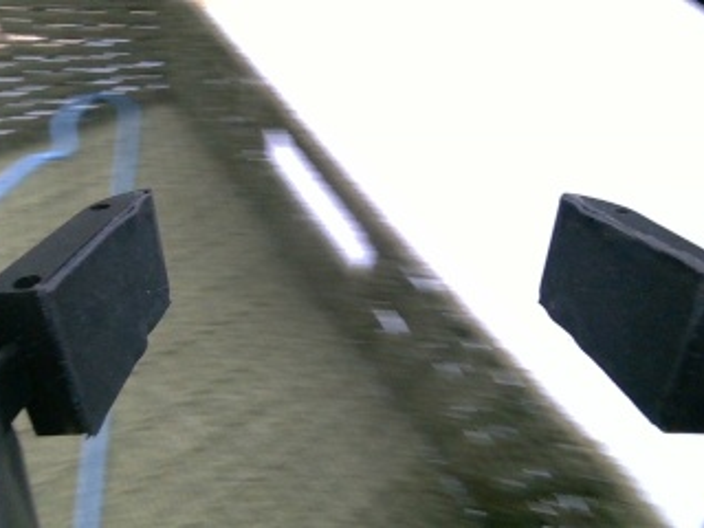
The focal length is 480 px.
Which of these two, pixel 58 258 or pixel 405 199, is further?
pixel 405 199

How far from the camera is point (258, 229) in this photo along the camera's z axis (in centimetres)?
29.6

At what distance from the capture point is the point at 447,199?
0.347m

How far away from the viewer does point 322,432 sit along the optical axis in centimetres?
24.1

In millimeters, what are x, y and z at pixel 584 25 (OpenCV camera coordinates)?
(245, -253, 516)

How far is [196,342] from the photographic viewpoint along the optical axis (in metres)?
0.252

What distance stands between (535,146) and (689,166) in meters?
0.145

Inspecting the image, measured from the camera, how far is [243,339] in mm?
258

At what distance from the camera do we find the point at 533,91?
1.431 feet

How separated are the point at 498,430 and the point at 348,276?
0.094m

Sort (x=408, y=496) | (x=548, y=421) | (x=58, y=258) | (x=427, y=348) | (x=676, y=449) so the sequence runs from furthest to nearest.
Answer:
(x=676, y=449), (x=408, y=496), (x=427, y=348), (x=548, y=421), (x=58, y=258)

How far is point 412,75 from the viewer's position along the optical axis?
1.350 ft

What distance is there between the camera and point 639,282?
8.0 cm

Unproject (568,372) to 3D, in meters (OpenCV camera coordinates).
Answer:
(0.129, 0.065, 0.292)

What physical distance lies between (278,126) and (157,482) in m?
0.170

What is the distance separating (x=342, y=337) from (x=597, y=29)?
0.464 meters

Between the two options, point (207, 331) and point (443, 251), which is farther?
point (443, 251)
